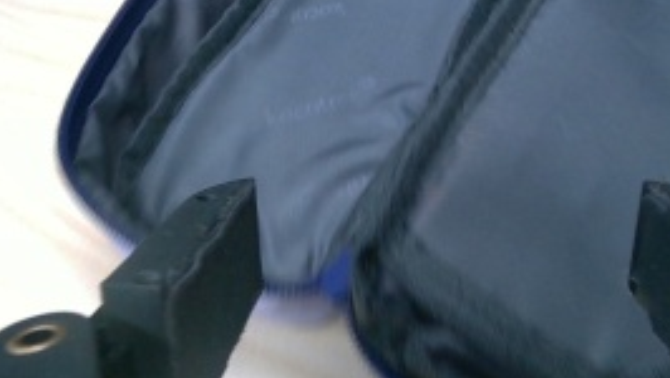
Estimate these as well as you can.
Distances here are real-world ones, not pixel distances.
Give an estimate of the distance between point (290, 306) and point (149, 207). Round it.
0.07 m
i need the depth for point (195, 51)
Round it.
0.22 m
If I drew a straight line from point (270, 311) to point (177, 170), how long would it be? Round it.
0.07 m
Who's closer to the camera, point (270, 311) or point (177, 170)?
point (270, 311)
What's the straight distance from point (195, 51) over to point (39, 265)? Round it.
0.10 m
Estimate the distance from the camera to point (290, 306). Round it.
0.18 m
Depth estimate for point (149, 207), please. Round it.
0.21 m
Compute the depth of point (122, 212) in camera coordinates. Round it.
0.20 m
